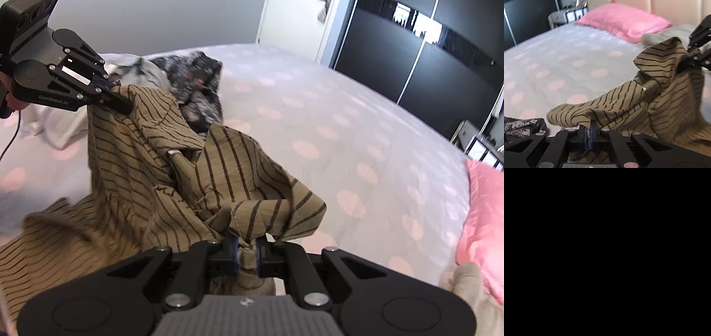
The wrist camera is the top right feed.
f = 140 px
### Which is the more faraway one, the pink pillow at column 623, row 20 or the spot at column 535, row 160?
the pink pillow at column 623, row 20

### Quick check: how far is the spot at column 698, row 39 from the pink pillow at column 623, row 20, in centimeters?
~77.0 centimeters

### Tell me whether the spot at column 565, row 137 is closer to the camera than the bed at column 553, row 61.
yes

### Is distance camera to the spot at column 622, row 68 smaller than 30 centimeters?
no

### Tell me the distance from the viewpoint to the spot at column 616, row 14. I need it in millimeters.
~982 millimeters

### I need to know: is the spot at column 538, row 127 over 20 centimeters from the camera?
yes

